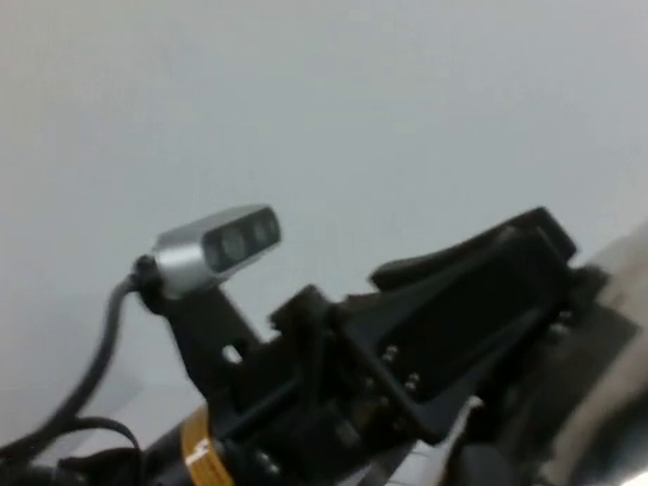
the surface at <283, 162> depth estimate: 80 centimetres
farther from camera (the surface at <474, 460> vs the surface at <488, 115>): the surface at <488, 115>
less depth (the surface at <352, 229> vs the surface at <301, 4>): the surface at <301, 4>
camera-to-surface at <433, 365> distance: 27 centimetres
